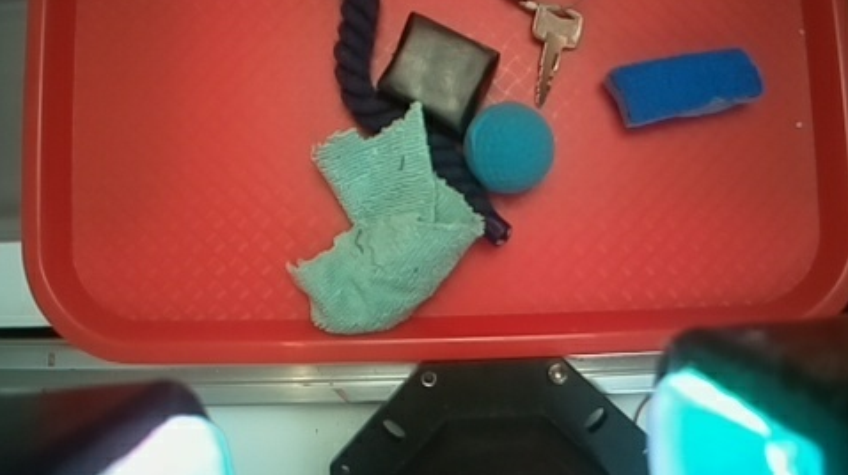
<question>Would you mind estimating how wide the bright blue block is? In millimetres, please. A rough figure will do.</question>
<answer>30 mm.</answer>
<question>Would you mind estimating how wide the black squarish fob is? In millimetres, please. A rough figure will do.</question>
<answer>45 mm.</answer>
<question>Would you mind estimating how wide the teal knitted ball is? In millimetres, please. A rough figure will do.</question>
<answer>40 mm.</answer>
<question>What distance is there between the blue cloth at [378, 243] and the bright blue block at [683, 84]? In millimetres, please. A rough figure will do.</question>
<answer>162 mm.</answer>
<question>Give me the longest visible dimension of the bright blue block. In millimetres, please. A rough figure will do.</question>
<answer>74 mm.</answer>
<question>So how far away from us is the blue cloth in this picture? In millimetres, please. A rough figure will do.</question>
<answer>261 mm.</answer>
